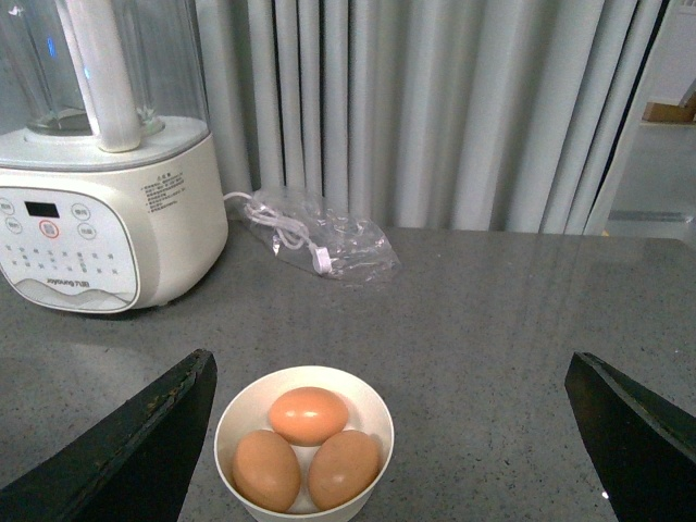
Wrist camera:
The fingertips would come level with the egg at 308,413 after a forward move of 0.14 m.
In the gripper's forward direction, the gap from the tips to the bowl at 245,415 measures 0.14 m.
The gripper-frame vertical offset from the gripper line to the bowl at 245,415 comes out to 0.18 m down.
Compared with the jaws, the bowl at 245,415 is off to the left.
